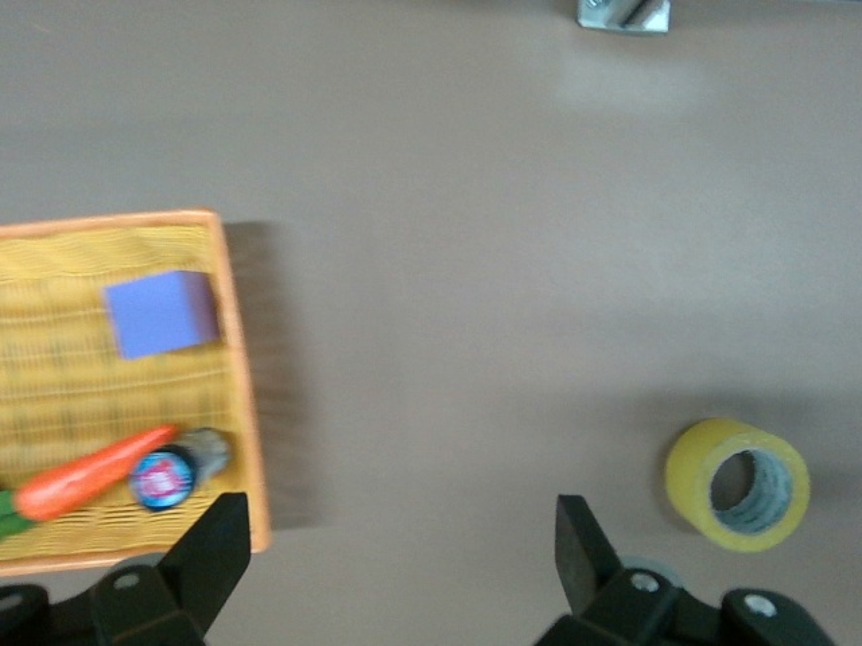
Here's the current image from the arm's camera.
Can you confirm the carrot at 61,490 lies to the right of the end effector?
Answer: no
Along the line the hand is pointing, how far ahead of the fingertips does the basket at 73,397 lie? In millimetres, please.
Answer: about 307 millimetres
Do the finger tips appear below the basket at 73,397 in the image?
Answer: yes
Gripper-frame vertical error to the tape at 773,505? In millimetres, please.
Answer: 121 millimetres down
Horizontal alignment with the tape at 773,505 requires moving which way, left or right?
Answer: right
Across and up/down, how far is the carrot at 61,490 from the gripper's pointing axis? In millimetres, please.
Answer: 311 millimetres to the left; 101 millimetres down
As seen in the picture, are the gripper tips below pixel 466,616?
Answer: no
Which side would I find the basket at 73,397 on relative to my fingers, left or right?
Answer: left
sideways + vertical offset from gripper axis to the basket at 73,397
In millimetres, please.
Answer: 321 millimetres to the left; 28 millimetres down
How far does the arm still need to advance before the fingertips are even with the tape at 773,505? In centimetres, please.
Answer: about 28.7 centimetres
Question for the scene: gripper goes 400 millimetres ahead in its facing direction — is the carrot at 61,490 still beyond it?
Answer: no
